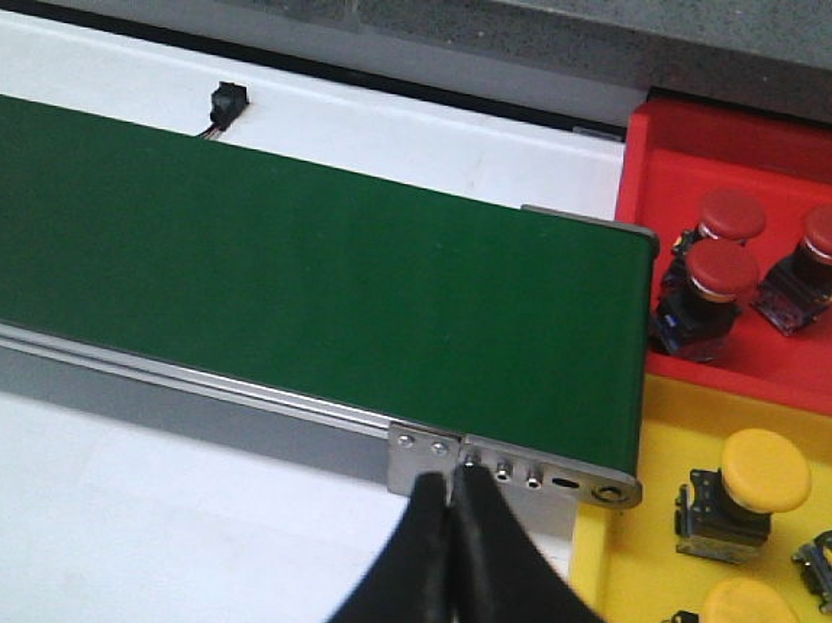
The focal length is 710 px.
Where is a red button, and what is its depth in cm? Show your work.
Position in the image: (732, 213)
Edges: (700, 214), (764, 214)
Apparent span = 764 - 700 = 64 px
Real span ~ 3.5 cm
Depth = focal length * real span / apparent span = 710 * 3.5 / 64 = 38.8 cm
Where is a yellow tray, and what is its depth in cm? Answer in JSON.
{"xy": [629, 573], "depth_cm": 34.9}
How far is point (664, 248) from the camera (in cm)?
48.4
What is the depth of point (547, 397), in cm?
32.7
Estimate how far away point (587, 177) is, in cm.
53.0
